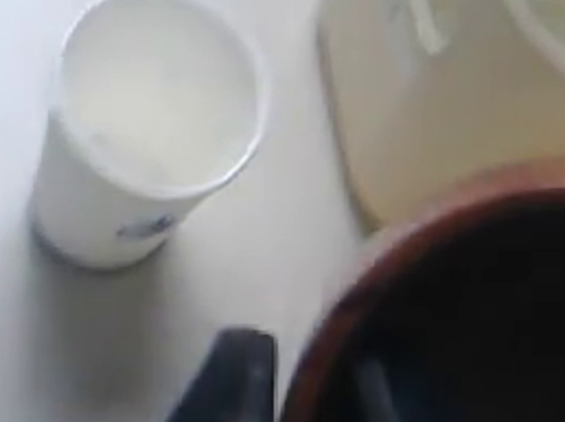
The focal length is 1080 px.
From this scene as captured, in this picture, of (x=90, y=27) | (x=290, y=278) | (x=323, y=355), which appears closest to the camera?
(x=323, y=355)

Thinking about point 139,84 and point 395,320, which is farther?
point 139,84

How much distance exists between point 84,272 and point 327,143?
121mm

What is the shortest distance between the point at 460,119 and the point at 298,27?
0.129 m

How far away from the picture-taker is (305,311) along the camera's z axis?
424mm

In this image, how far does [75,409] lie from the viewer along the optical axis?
0.379 meters

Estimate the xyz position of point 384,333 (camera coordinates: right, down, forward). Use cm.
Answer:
(1.1, 1.3, 11.8)

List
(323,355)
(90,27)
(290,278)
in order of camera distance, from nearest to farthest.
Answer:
(323,355) < (90,27) < (290,278)

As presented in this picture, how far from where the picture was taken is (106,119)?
422 millimetres

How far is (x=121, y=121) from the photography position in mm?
425

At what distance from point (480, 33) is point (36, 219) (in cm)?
17.2

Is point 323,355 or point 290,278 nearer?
point 323,355

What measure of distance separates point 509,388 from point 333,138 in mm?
328

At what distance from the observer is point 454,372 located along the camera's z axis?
13.8 cm

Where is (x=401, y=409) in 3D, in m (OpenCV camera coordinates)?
(0.011, 0.018, 0.097)

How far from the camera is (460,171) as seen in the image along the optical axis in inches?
15.72

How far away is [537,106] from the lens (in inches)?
13.93

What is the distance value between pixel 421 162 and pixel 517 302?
28.0 cm

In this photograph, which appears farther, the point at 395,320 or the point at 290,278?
the point at 290,278

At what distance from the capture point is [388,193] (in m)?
0.435

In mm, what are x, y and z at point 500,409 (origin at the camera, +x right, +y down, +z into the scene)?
(28, 26, 141)

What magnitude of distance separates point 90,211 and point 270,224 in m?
0.101

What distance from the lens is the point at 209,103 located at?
0.387m
